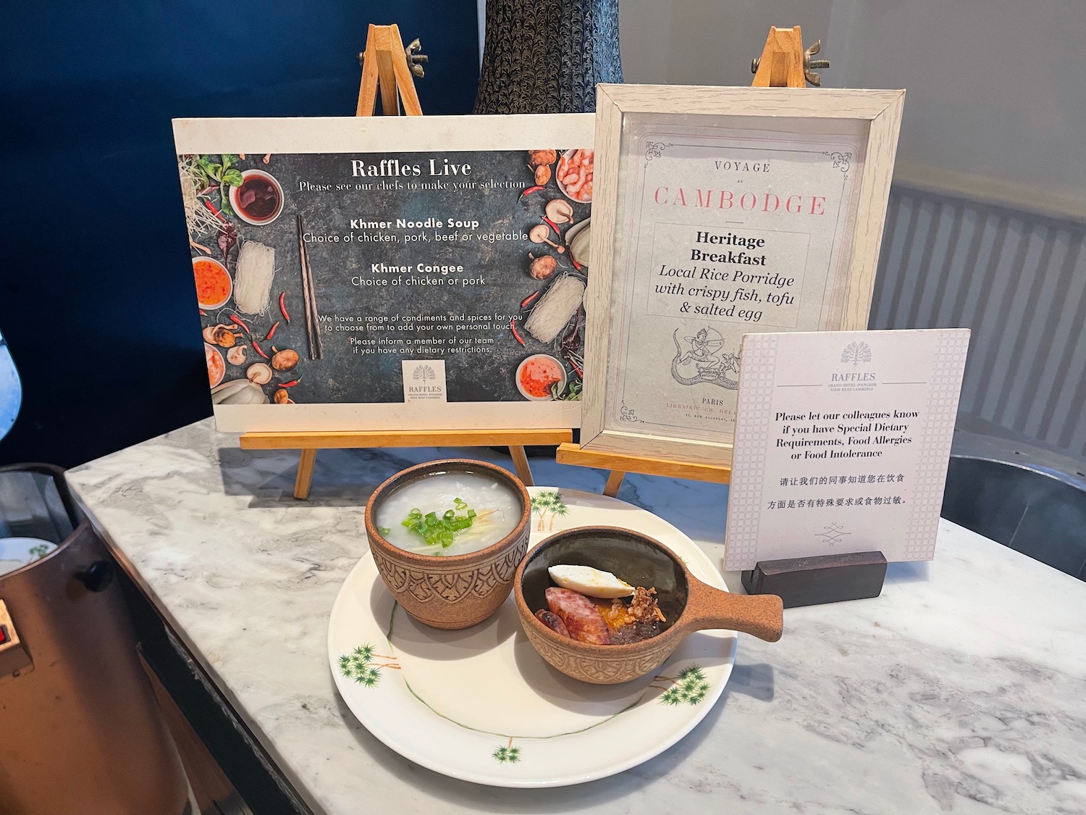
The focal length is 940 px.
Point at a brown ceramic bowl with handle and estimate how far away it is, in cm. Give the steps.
Location: (636, 571)
Endpoints: (514, 591), (783, 617)
Size in pixels = √((783 − 514)² + (617 − 591)²) = 270 px
Real size ≈ 17.7 cm
Distance = focal length × real size / size in pixels = 940 × 17.7 / 270 = 61.6 cm
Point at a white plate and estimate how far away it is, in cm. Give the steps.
Location: (510, 682)
Endpoints: (338, 682), (729, 673)
Size in pixels = √((729 − 338)² + (682 − 673)²) = 391 px
Real size ≈ 25.4 cm
Distance = focal length × real size / size in pixels = 940 × 25.4 / 391 = 61.1 cm
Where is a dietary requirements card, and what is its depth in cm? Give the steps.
Location: (842, 443)
Endpoints: (735, 567), (948, 328)
Size in pixels = √((948 − 735)² + (567 − 328)²) = 320 px
Real size ≈ 22.9 cm
Distance = focal length × real size / size in pixels = 940 × 22.9 / 320 = 67.3 cm
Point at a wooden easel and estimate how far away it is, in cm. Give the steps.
Location: (394, 93)
Endpoints: (384, 27), (401, 445)
Size in pixels = √((401 − 384)² + (445 − 27)²) = 418 px
Real size ≈ 34.5 cm
Distance = focal length × real size / size in pixels = 940 × 34.5 / 418 = 77.6 cm
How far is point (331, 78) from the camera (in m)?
1.026
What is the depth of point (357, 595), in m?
0.681
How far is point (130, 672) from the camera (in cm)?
81.7
